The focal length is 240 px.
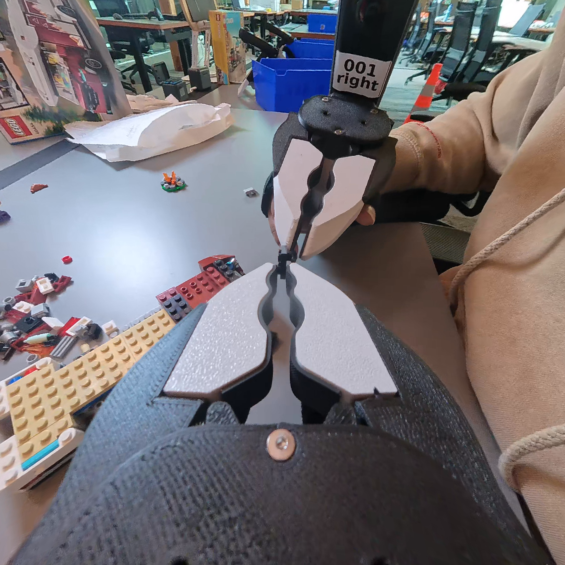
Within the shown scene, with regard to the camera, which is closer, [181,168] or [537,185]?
[537,185]

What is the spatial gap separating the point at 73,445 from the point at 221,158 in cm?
41.5

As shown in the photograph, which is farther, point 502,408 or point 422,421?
point 502,408

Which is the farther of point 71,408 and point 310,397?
point 71,408

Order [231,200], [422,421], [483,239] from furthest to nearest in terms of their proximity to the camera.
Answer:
[231,200], [483,239], [422,421]

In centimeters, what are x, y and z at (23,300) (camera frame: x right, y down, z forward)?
(-22.7, 1.6, 20.8)

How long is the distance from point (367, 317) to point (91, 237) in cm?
31.0

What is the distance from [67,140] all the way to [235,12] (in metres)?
0.917

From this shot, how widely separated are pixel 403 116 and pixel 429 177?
143.05 inches

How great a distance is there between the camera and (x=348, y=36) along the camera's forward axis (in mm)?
155

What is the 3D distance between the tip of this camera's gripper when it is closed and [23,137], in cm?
59.1

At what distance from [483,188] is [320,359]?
1.306 ft

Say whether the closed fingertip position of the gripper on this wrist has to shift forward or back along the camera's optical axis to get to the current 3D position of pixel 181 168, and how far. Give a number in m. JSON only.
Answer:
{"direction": "forward", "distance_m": 0.238}

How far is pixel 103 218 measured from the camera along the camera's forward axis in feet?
0.950

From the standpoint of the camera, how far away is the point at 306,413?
0.158 metres

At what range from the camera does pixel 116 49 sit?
295.7 cm

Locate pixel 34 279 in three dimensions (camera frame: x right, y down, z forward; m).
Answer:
(-0.230, -0.003, 0.220)

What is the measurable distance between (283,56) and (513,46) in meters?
2.894

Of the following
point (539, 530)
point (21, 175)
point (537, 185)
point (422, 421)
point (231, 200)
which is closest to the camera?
point (422, 421)

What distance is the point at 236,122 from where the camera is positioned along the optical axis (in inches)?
20.97

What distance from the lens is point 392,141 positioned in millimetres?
182

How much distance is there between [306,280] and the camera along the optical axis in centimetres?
11.1

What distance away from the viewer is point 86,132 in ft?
1.418

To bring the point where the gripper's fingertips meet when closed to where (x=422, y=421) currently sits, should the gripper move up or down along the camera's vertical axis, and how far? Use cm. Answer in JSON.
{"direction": "down", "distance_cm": 4.3}

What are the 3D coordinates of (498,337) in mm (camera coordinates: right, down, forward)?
(144, 37, 158)

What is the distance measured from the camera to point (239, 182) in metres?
0.359

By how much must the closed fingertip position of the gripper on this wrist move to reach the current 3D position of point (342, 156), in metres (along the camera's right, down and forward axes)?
(0.048, -0.092, 0.044)
